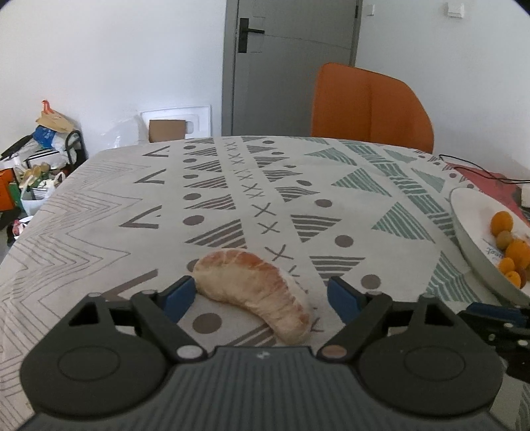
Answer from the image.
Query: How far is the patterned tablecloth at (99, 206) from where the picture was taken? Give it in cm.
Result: 22.9 centimeters
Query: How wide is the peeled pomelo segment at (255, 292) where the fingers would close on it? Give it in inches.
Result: 1.3 inches
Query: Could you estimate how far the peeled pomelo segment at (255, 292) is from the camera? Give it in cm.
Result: 14.9 centimeters
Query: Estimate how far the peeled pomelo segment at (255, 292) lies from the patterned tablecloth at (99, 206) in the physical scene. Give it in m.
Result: 0.202 meters
